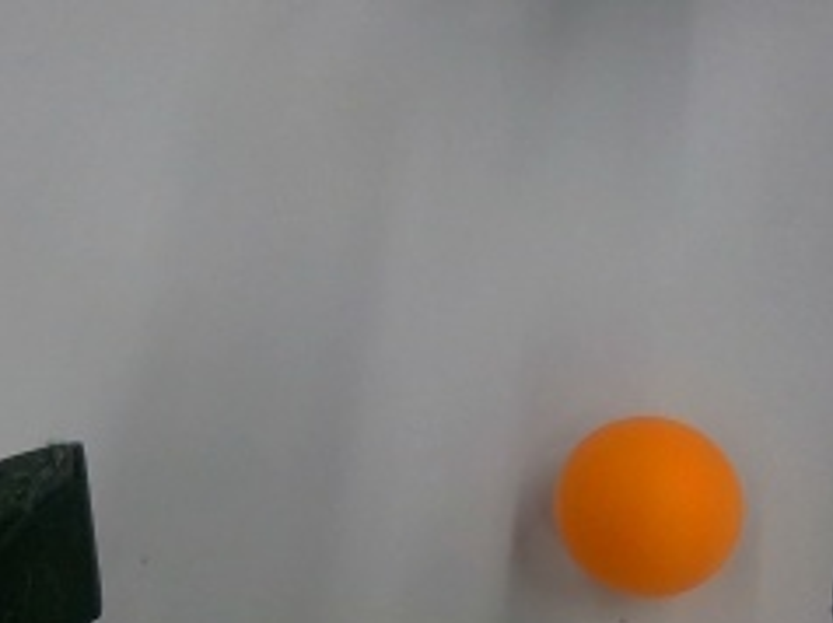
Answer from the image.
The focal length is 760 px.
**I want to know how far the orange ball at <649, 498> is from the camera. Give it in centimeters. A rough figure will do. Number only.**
16

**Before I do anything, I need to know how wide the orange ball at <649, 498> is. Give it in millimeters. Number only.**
39

